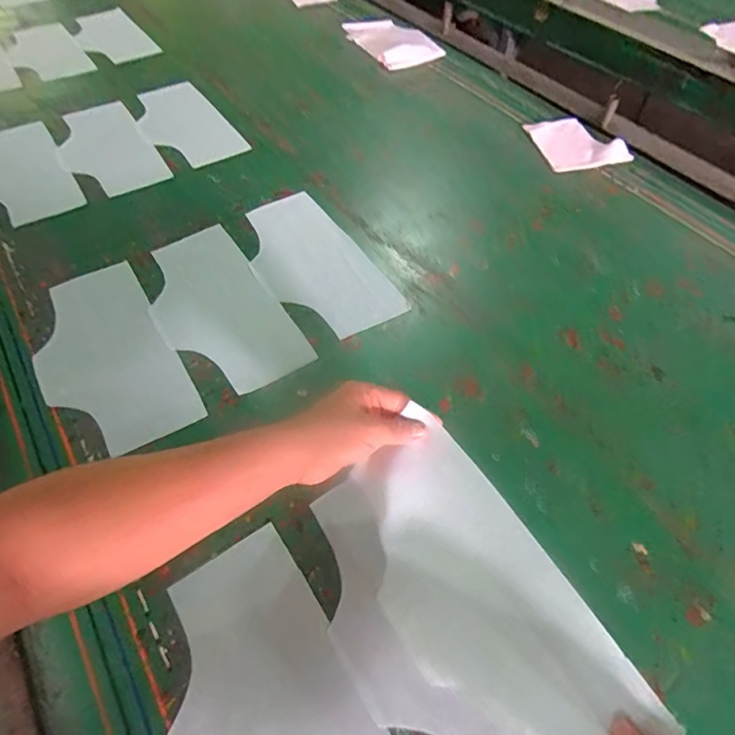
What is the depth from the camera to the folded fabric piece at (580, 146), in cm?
98.3
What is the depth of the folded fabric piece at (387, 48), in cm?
128.0
